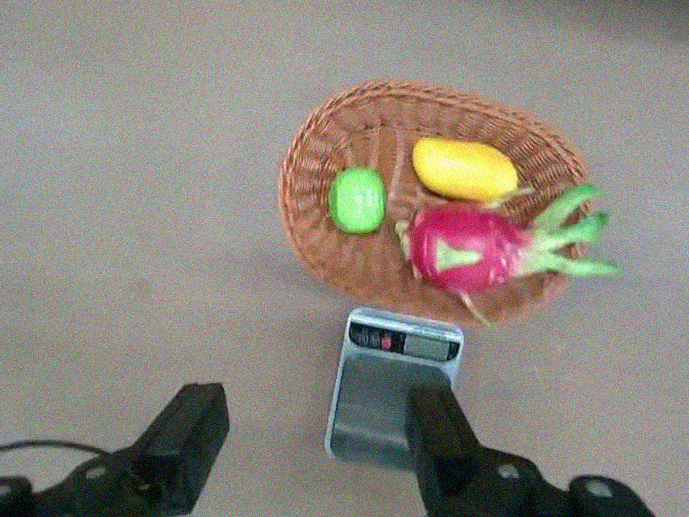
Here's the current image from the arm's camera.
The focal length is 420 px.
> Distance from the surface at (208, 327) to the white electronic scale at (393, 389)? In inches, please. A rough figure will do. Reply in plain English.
The distance from the white electronic scale at (393, 389) to the surface at (208, 327) is 10 inches.
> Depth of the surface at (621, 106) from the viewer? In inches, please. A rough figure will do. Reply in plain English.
Judging by eye, the surface at (621, 106) is 20 inches from the camera.
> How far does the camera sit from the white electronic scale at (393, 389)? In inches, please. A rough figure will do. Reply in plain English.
The estimated depth of the white electronic scale at (393, 389) from the camera is 21 inches.
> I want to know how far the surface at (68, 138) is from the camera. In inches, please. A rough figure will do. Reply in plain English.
The z-distance from the camera to the surface at (68, 138) is 21 inches.
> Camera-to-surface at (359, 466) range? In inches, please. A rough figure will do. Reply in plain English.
The camera sees the surface at (359, 466) at a depth of 22 inches.
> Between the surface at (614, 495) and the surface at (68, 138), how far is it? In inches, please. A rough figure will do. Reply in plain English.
Straight-line distance, the surface at (68, 138) to the surface at (614, 495): 25 inches.
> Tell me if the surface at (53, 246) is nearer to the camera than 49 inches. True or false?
True
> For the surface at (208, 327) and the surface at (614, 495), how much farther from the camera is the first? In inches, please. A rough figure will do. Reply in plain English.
How much farther the surface at (208, 327) is than the surface at (614, 495) from the camera: 18 inches.
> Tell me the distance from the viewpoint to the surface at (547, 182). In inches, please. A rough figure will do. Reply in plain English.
The depth of the surface at (547, 182) is 19 inches.
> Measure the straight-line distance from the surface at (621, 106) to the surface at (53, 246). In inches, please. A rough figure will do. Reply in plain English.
The distance from the surface at (621, 106) to the surface at (53, 246) is 29 inches.
